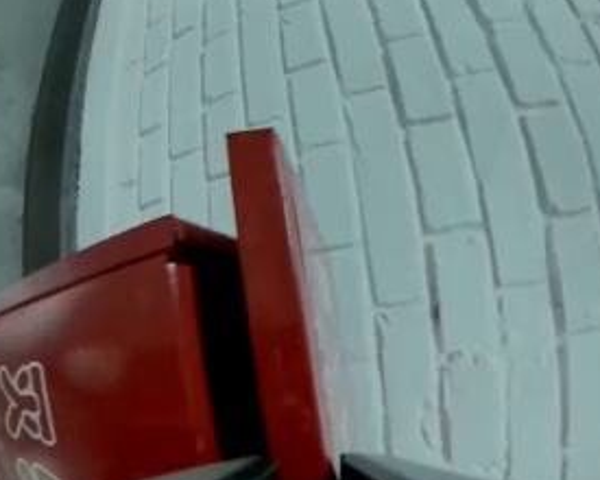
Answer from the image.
[request] Is point 236,49 nearer to the camera than point 420,158, or the other way round?
1) point 420,158 2) point 236,49
[reply] 1
[request] How far are point 361,313 and point 387,108 from each other?
1) 9.4 inches 2) 19.0 inches
[reply] 1
[request] How far does point 387,108 lie from the point of view of this shot?
1) 14.9 inches 2) 26.2 inches
[reply] 1
[request] How far does the camera sit from point 444,393?
1) 4.1 inches 2) 8.3 inches 3) 11.8 inches 4) 5.8 inches
[reply] 3
[request] Kindly provide the distance between point 489,29 and point 236,49.
1) 13.6 inches 2) 7.9 inches
[reply] 1
[request] How far away does point 489,29 sit from the point where this was shot?
1) 29.9 inches 2) 13.8 inches 3) 64.5 inches
[reply] 2
[request] Tell me how far it is between point 420,158 and point 507,51.
1) 4.3 inches 2) 7.0 inches
[reply] 2
[request] depth of point 507,51
1) 26.5 inches 2) 104.1 inches 3) 13.4 inches 4) 52.6 inches
[reply] 3
